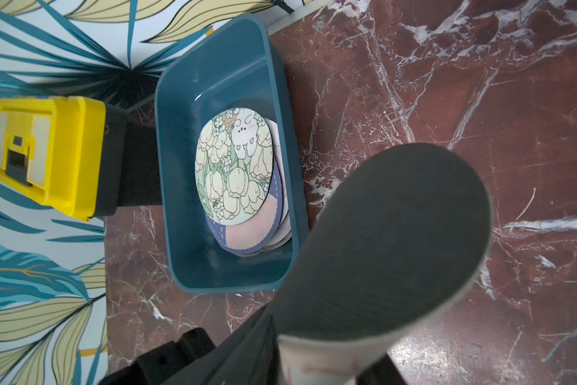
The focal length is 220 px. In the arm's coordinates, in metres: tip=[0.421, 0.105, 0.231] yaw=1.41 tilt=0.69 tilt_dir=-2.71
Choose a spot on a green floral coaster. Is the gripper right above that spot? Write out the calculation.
Green floral coaster: at (233, 158)
Spot straight below the gripper: (314, 324)
Offset right in the picture ≈ -0.221 m
Offset up in the picture ≈ 0.129 m
Picture right, in the arm's axes = (cos(yaw), sin(yaw)) = (cos(1.41), sin(1.41)) = (0.160, 0.987)
Picture up, in the arm's axes = (-sin(yaw), cos(yaw)) = (-0.987, 0.160)
Move = offset right × picture right + offset up × picture up = -0.221 × (0.160, 0.987) + 0.129 × (-0.987, 0.160) = (-0.163, -0.197) m
Target = tip + move = (0.421, 0.105) + (-0.163, -0.197) = (0.258, -0.092) m
Length of the move = √((-0.163)² + (-0.197)²) = 0.256 m
Lined up (within 0.02 m)? 0.256 ≥ 0.02, so no
